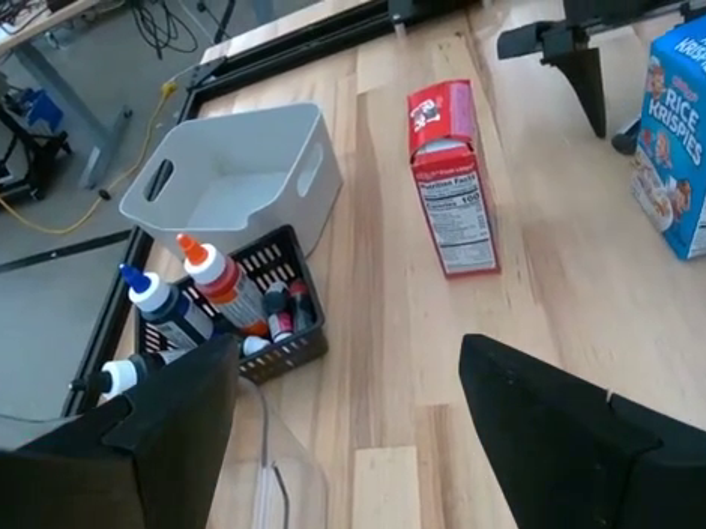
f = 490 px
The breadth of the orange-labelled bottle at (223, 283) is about 34 mm.
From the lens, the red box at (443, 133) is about 282 mm away.
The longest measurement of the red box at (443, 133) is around 133 mm.
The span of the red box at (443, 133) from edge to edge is 37 mm.
